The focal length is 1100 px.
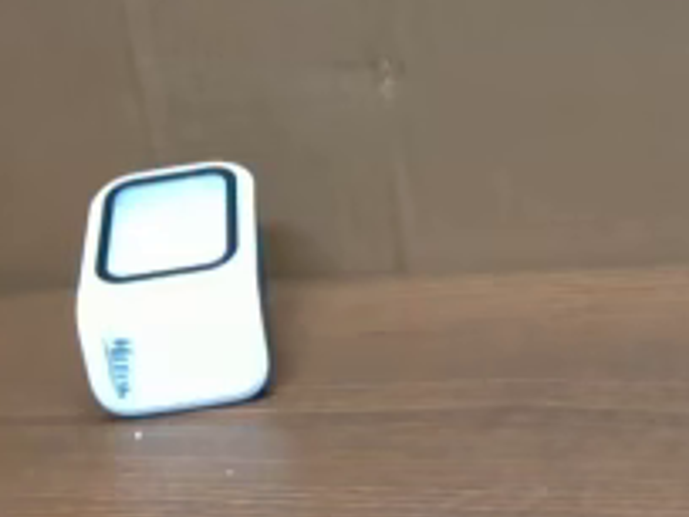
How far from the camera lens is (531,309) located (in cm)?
58.6

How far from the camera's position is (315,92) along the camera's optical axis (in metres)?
0.63

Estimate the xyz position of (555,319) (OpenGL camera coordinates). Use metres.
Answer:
(0.110, -0.032, -0.573)

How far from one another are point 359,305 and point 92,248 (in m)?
0.15

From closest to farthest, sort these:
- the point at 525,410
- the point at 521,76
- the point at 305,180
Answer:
the point at 525,410 < the point at 521,76 < the point at 305,180

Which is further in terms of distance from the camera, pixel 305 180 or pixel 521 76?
pixel 305 180

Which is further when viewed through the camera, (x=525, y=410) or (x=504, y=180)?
(x=504, y=180)

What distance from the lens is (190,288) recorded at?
52.5cm

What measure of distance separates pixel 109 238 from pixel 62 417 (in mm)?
95

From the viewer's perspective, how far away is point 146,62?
25.76 inches

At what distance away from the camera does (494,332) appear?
566mm

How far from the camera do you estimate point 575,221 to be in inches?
24.50

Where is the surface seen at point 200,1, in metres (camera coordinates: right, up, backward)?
(-0.081, 0.144, -0.629)

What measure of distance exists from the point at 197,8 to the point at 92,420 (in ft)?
0.80

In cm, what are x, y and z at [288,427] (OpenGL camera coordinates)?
(-2.6, -7.9, -50.8)

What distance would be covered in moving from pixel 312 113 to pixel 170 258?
0.14m

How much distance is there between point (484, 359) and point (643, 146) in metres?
0.15

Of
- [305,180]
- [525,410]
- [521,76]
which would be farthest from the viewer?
[305,180]

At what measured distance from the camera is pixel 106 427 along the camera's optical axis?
1.750 ft

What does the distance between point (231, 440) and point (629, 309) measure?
0.714 feet

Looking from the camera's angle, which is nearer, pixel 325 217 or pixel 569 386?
pixel 569 386

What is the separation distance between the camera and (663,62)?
0.58 metres

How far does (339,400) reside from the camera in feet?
1.72
